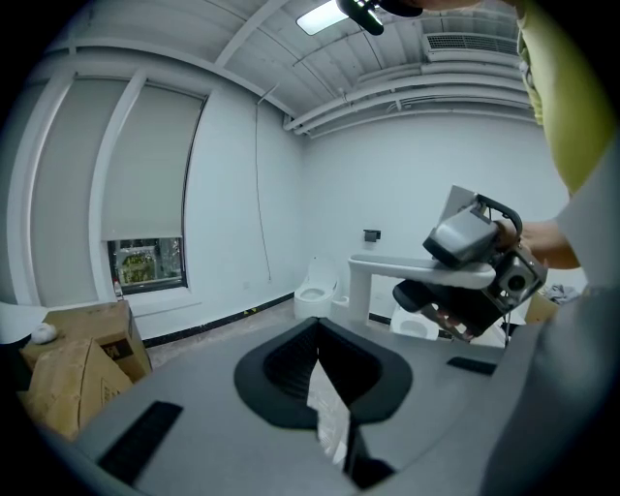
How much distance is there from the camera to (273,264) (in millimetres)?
1849

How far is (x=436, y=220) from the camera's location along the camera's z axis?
1211 millimetres

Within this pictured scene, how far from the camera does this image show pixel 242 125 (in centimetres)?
128.1

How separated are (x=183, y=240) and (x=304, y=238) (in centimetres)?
152.5

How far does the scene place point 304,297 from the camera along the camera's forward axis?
142.6 cm

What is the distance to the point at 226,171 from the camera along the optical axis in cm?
126.6

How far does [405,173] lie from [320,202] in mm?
1123

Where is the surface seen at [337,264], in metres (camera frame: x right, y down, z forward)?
(0.328, 0.232, 1.897)

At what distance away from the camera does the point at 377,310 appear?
1.62 meters

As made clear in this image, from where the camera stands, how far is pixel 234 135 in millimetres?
1246

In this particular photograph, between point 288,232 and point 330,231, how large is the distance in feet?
1.92

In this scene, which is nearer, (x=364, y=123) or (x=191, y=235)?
(x=191, y=235)

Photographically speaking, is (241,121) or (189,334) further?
(241,121)

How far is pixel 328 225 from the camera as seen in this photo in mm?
1931

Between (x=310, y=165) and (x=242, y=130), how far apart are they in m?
1.05

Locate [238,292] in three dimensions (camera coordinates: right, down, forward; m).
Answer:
(-0.824, 0.501, 1.497)
